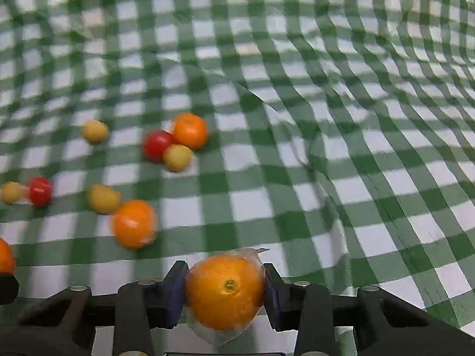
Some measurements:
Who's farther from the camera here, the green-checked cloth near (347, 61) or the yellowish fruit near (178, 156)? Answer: green-checked cloth
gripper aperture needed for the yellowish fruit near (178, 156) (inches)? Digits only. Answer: 1.1
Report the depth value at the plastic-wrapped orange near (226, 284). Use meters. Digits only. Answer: 0.108
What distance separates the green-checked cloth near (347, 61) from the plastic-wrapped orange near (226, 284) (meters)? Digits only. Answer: 0.447
